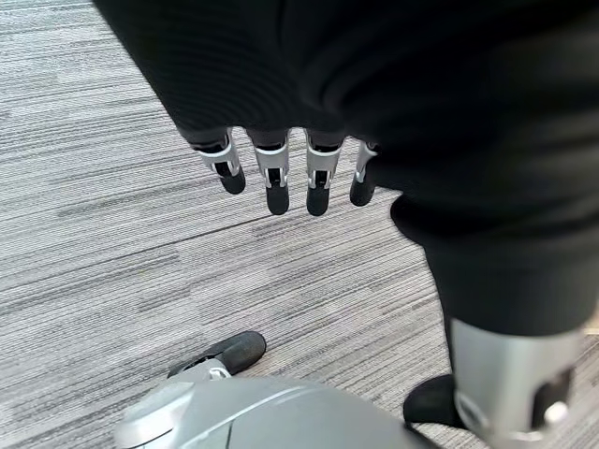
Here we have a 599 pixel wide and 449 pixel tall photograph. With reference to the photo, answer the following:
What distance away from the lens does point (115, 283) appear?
0.50 meters

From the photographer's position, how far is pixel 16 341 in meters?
0.45

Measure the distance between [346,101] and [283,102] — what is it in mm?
22

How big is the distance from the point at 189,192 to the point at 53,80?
32.9cm

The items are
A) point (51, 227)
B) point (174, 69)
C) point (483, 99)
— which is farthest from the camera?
point (51, 227)

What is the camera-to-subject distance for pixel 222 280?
1.762ft

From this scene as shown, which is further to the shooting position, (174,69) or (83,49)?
(83,49)

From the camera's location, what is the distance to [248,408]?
145 millimetres

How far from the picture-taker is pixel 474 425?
0.253 ft

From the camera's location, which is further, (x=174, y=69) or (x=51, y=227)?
(x=51, y=227)

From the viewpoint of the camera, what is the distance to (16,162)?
0.50 m

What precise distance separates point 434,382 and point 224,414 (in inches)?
4.13

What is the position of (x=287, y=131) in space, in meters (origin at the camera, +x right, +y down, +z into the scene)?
(-0.008, -0.049, 0.129)

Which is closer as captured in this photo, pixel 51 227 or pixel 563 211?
pixel 563 211

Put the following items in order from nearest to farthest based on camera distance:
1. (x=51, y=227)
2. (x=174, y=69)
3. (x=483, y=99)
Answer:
1. (x=483, y=99)
2. (x=174, y=69)
3. (x=51, y=227)

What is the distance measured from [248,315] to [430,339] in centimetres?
37.9

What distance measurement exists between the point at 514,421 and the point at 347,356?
517 mm

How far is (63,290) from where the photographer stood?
1.581 ft

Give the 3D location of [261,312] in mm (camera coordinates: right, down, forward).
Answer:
(-83, 131, 539)

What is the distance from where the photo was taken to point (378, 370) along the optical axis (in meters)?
0.57

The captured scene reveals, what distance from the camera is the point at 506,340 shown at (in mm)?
66

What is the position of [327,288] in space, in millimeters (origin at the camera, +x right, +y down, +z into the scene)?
(41, 92, 576)
